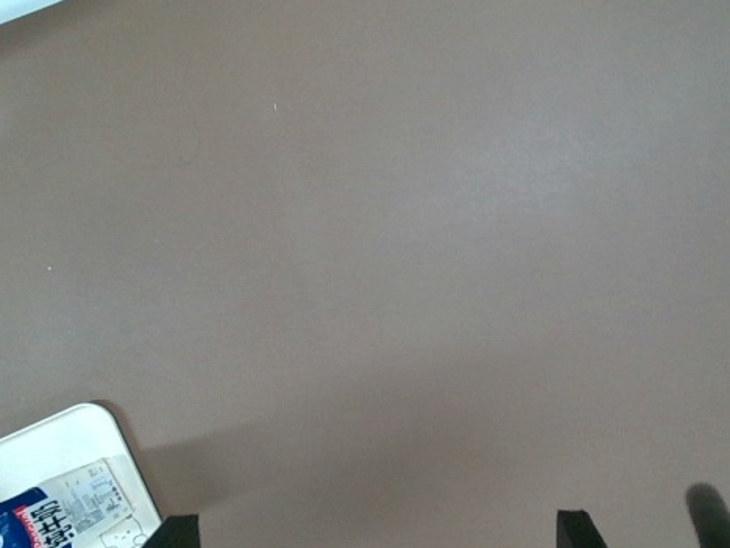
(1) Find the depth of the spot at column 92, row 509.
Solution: The spot at column 92, row 509 appears at a camera distance of 26.5 inches.
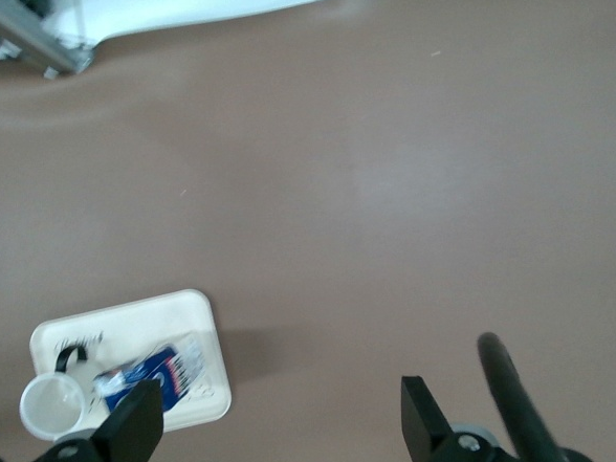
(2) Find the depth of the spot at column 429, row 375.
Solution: The spot at column 429, row 375 appears at a camera distance of 26.5 inches.
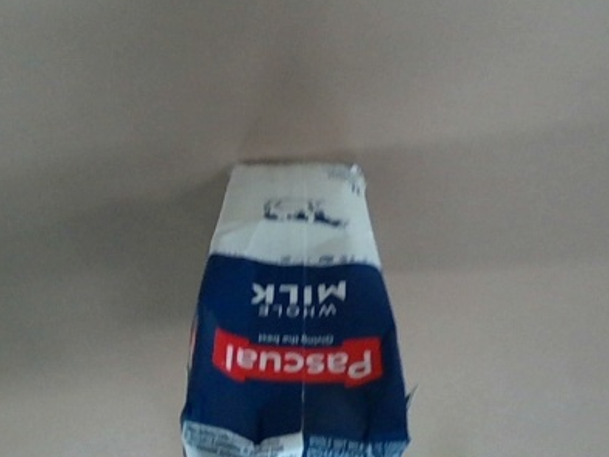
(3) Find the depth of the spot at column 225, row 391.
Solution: The spot at column 225, row 391 appears at a camera distance of 7.0 inches.
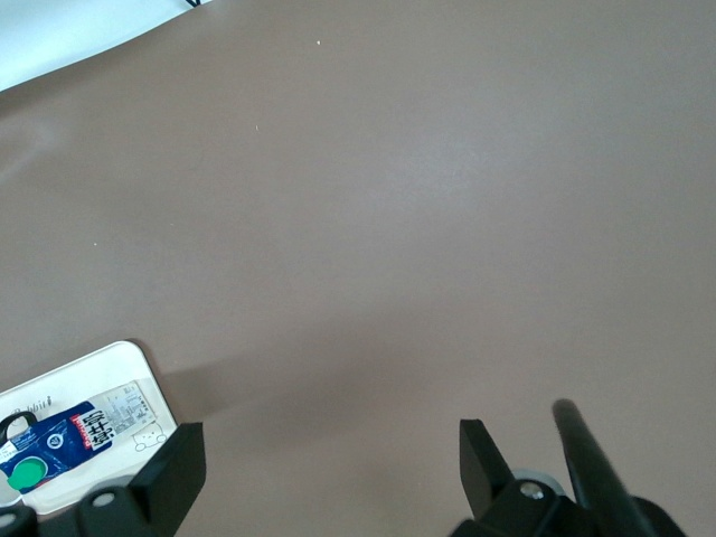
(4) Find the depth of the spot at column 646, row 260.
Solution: The spot at column 646, row 260 appears at a camera distance of 25.0 inches.
